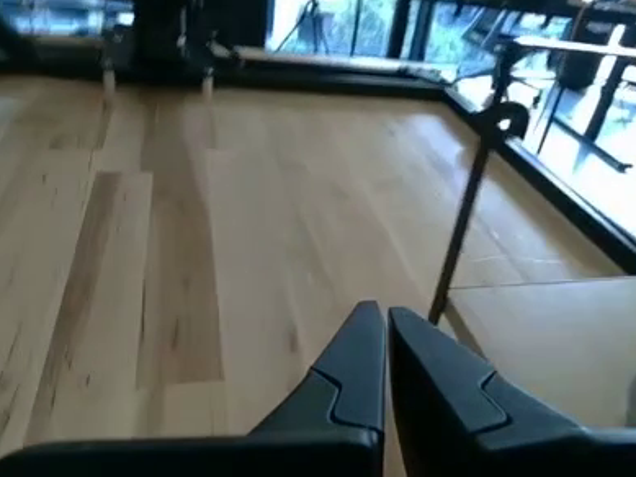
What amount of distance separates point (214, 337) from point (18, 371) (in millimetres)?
97

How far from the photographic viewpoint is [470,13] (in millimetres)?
3574

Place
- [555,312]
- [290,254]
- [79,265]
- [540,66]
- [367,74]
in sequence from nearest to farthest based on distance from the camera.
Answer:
[555,312]
[79,265]
[290,254]
[367,74]
[540,66]

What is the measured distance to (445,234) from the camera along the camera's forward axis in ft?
1.420

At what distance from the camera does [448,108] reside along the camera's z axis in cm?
70.5

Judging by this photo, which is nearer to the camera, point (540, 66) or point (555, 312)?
point (555, 312)

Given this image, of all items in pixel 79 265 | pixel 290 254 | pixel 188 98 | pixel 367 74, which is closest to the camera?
pixel 79 265

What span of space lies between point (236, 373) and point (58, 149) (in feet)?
0.971

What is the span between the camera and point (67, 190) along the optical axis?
0.414m

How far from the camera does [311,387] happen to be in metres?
0.070

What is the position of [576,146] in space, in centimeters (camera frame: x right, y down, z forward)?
(160.8, -57.4, 321.2)

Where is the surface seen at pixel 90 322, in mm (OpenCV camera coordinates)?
(-126, 47, 303)

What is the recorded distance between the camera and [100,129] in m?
0.510

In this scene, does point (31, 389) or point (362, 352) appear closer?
point (362, 352)

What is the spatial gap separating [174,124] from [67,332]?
11.76 inches

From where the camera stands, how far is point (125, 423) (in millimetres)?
252

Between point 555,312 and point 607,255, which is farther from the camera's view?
point 607,255

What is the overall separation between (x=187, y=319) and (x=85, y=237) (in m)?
0.108

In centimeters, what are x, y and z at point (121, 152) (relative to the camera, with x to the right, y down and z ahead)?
(-17.2, -7.6, 47.7)

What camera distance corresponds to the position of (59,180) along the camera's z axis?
42.4 cm

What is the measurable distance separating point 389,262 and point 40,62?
0.467 metres

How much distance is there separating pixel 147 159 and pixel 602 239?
39.9 centimetres

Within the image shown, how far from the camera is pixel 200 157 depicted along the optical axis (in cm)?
48.8
